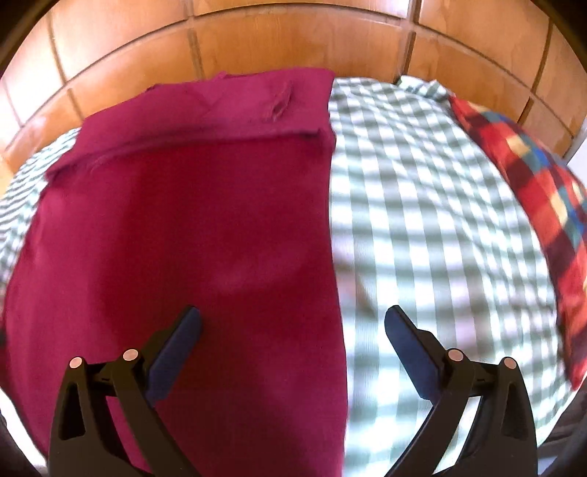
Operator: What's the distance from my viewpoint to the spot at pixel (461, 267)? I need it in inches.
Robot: ~5.2 inches
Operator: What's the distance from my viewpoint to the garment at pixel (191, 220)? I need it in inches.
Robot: ~5.9 inches
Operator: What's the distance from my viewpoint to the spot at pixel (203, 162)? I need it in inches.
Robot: ~6.8 inches
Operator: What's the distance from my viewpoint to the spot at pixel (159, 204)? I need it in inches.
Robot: ~6.1 inches
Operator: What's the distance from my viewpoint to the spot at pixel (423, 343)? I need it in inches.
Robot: ~3.0 inches
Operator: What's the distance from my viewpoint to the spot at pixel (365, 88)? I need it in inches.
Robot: ~10.8 inches
